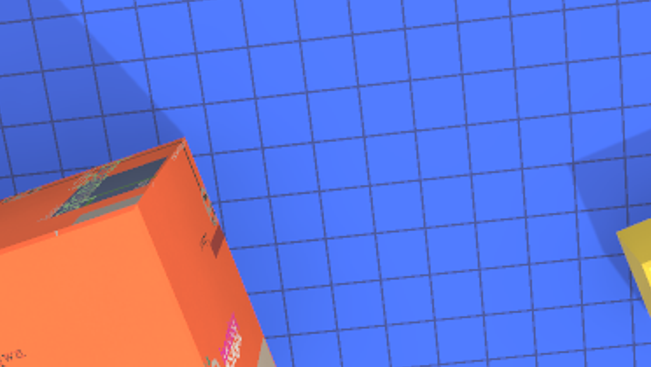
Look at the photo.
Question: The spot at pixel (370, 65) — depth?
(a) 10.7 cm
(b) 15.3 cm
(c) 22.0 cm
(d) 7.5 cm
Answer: c

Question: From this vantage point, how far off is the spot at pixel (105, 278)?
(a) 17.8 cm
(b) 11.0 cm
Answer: a

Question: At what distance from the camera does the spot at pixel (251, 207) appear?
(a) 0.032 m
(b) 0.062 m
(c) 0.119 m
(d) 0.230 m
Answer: d

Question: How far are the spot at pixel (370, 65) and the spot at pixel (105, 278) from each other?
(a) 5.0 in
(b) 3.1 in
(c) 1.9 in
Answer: b

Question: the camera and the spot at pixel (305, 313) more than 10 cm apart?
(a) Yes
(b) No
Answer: a

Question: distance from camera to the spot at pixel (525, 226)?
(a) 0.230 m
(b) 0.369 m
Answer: a

